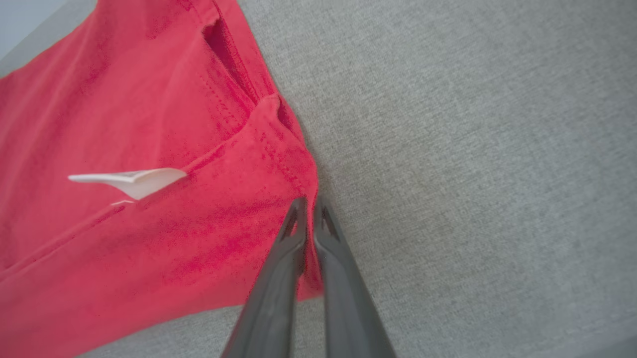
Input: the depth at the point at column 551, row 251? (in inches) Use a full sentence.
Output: The distance between the lens and the point at column 551, row 251 is 3.8 inches.
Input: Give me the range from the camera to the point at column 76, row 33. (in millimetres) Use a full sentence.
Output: Looking through the camera, the point at column 76, row 33 is about 175 millimetres away.
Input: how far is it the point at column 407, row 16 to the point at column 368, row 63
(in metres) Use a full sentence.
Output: The vector from the point at column 407, row 16 to the point at column 368, row 63 has a length of 0.032 metres.
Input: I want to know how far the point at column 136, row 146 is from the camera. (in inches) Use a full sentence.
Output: Looking through the camera, the point at column 136, row 146 is about 5.8 inches away.
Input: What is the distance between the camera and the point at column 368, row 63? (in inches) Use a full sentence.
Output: From the lens, the point at column 368, row 63 is about 4.8 inches away.
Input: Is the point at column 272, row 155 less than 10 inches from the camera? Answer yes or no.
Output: yes
